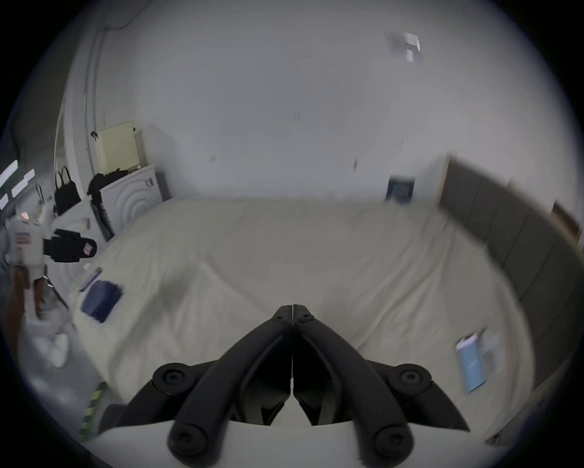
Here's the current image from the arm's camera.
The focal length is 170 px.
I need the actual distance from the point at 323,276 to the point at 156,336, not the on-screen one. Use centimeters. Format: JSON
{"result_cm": 52.3}
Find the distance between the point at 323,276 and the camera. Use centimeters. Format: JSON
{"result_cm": 53.4}
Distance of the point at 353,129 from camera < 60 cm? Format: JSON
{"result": false}
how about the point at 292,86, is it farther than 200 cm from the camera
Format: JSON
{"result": false}
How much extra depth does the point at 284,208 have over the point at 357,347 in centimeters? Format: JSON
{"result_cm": 68.5}
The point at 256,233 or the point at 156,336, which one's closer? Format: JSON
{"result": "point at 156,336"}
